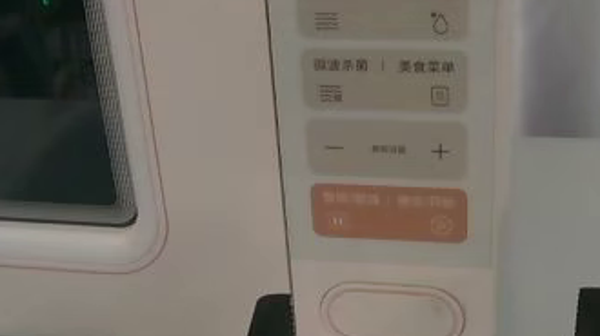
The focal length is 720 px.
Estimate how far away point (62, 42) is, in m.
0.269
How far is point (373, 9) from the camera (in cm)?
24.2
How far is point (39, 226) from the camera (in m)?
0.298
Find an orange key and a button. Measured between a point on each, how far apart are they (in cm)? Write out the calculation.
Orange key: at (388, 213), depth ≈ 26.7 cm
Button: at (391, 313), depth ≈ 28.3 cm
Offset in the image plane ≈ 4.3 cm
Depth offset = 28.3 - 26.7 = 1.6 cm
Total distance = √(offset in the image plane² + depth offset²) = √(4.3² + 1.6²) = 4.6 cm
